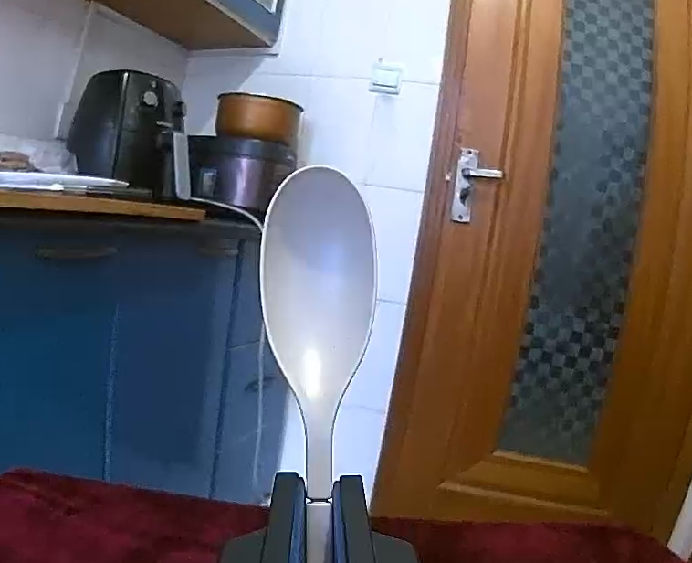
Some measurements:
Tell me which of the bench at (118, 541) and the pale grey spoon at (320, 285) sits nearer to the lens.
the pale grey spoon

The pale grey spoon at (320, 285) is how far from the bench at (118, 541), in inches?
10.6 in

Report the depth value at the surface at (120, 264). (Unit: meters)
0.807 m

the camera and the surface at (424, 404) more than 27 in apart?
yes

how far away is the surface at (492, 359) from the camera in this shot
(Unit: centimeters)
133.9 cm

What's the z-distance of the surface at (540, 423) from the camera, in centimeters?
133.3 cm

